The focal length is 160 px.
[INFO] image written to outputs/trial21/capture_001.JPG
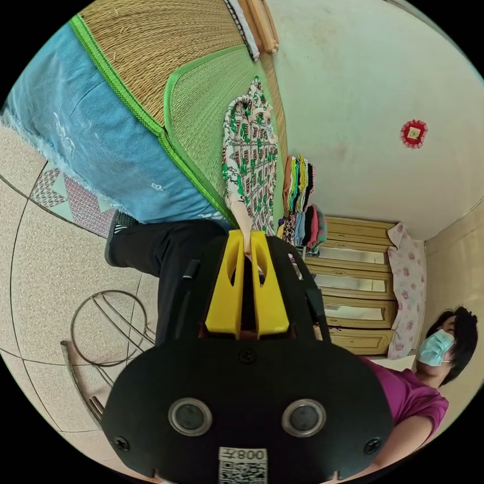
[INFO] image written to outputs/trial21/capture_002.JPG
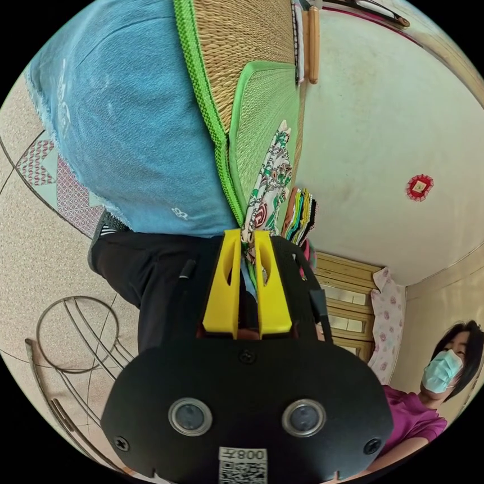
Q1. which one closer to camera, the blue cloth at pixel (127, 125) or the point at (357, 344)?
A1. The blue cloth at pixel (127, 125)

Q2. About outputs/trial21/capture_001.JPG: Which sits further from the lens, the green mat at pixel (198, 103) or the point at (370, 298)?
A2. The point at (370, 298)

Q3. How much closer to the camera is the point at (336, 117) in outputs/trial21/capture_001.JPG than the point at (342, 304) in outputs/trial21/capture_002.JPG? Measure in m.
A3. 1.15 meters

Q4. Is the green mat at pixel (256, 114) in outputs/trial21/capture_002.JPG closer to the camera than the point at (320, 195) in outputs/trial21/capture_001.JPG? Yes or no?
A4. Yes

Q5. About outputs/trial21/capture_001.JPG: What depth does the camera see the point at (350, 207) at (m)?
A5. 2.12 meters

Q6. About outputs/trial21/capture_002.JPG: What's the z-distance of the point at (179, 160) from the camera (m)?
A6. 0.14 meters

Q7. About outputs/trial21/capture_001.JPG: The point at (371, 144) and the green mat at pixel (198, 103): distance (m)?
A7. 1.72 meters

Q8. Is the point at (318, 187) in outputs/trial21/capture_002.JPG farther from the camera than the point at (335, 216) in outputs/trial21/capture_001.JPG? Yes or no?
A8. No

